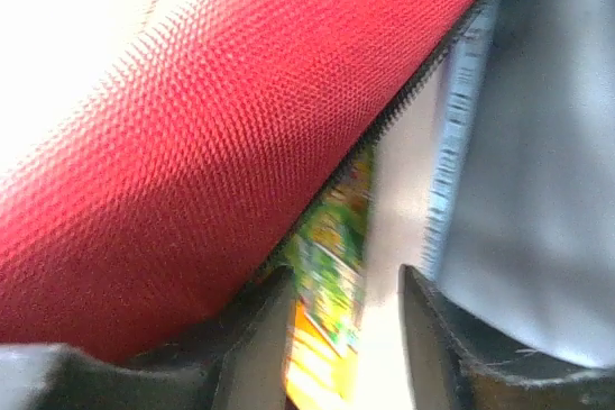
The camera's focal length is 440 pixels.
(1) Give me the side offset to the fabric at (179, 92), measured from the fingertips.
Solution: Left by 3.0 cm
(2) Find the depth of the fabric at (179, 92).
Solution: About 8.0 cm
